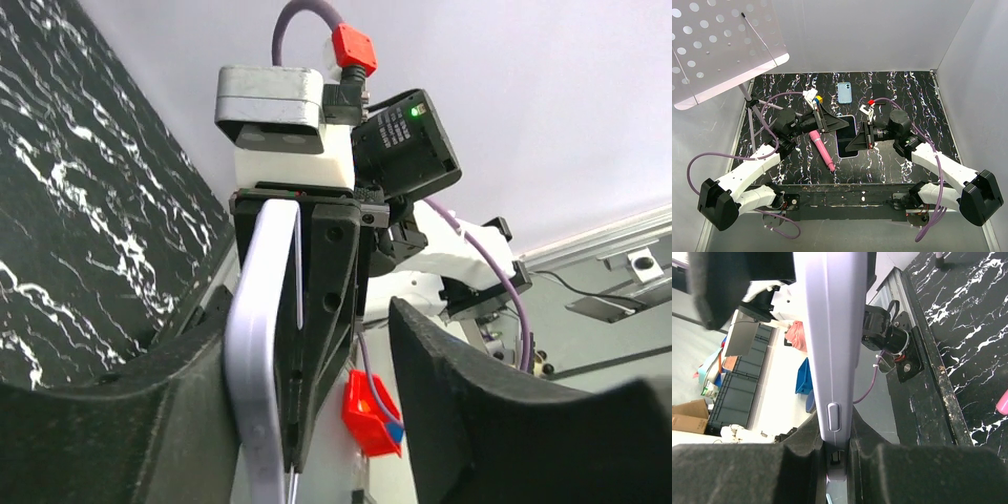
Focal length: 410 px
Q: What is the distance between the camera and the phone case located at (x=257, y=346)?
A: Looks like 0.105 meters.
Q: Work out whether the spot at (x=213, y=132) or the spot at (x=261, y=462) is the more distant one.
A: The spot at (x=213, y=132) is farther.
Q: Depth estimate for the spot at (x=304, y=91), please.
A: It's 0.153 meters away.
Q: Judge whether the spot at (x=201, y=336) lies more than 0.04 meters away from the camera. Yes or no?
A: Yes
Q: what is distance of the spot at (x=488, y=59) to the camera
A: Around 0.596 meters.
